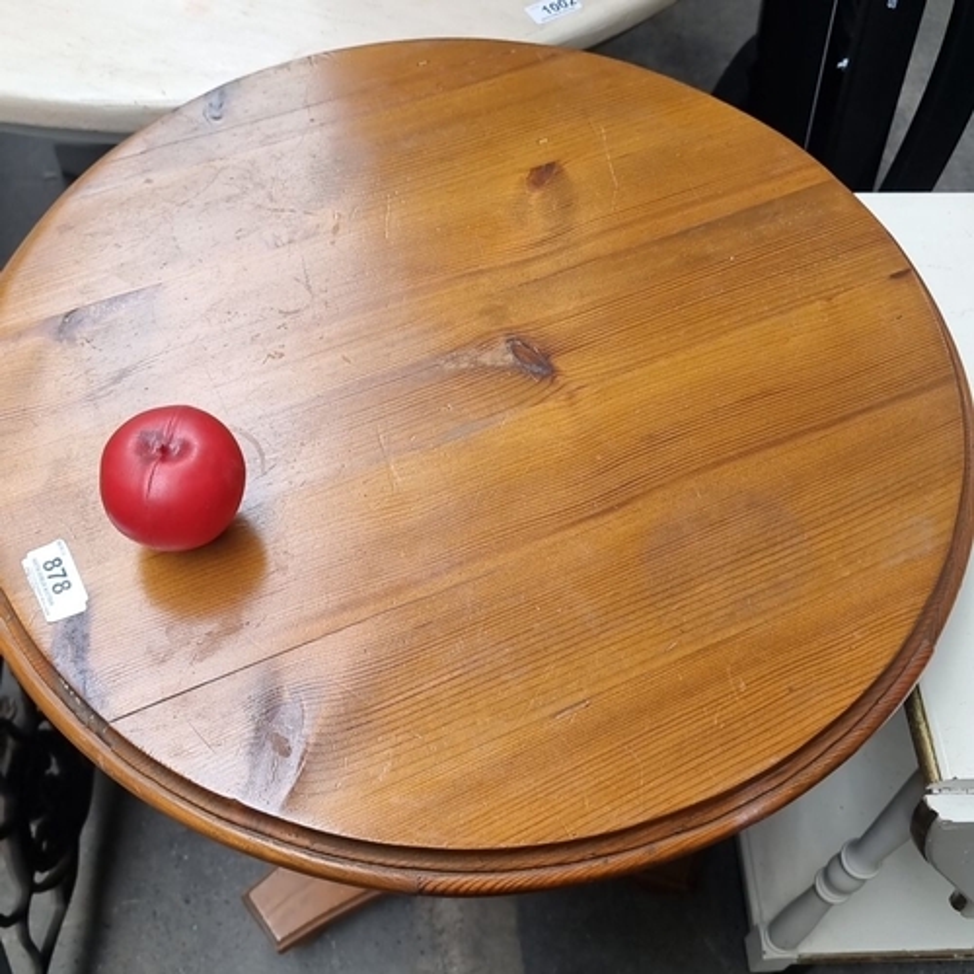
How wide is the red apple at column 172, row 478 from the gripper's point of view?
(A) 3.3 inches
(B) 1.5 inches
(A) 3.3 inches
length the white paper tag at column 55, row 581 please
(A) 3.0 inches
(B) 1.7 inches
(B) 1.7 inches
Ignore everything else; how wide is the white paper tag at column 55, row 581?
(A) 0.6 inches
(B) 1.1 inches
(B) 1.1 inches
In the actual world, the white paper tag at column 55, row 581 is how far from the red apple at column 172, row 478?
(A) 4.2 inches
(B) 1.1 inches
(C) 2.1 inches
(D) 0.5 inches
(A) 4.2 inches
